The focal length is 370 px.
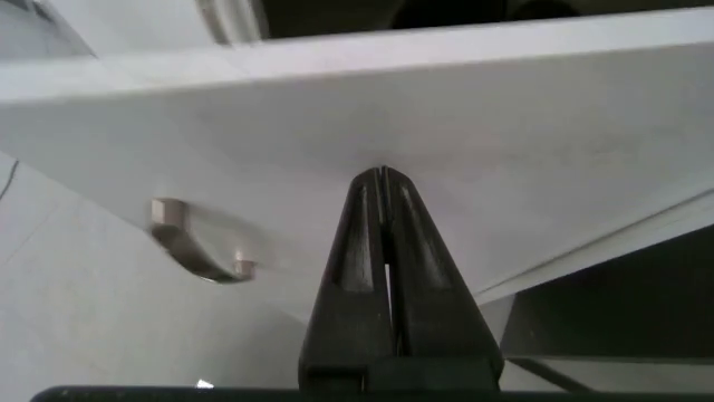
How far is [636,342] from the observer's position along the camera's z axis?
0.470m

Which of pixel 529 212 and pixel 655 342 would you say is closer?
pixel 529 212

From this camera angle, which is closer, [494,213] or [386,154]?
[386,154]

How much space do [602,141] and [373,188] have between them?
10.2cm

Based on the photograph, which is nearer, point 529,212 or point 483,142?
point 483,142

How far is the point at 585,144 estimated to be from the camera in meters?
0.158

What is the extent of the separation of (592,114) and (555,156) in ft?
0.103

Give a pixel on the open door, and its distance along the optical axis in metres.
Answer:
(503, 112), 0.136 metres

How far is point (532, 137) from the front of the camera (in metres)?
0.154

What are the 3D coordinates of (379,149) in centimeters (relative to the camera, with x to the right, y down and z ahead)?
(1.1, -2.2, 15.7)

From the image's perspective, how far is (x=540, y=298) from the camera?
2.600ft

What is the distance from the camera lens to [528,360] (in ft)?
2.770

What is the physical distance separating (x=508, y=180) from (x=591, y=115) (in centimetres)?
5.5

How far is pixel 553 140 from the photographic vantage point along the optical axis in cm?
15.5

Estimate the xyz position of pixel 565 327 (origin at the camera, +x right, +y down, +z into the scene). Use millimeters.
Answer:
(379, 232, 651)

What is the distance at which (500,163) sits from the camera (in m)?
0.173

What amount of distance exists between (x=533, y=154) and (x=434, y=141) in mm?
51

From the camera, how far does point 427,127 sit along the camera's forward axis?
144 mm
